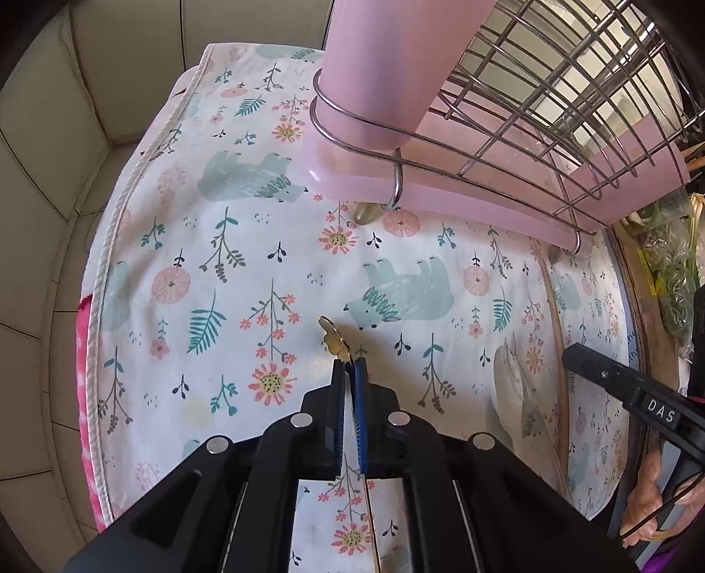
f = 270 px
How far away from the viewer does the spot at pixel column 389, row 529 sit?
I'd say 106 mm.
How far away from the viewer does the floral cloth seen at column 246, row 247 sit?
I'd say 135 mm.
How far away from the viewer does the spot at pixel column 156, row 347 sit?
I'd say 108 mm.
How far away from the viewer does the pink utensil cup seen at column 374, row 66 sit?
I'd say 78 mm.
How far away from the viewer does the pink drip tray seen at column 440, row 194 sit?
I'd say 136 mm.
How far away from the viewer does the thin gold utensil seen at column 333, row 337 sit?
I'd say 132 mm.
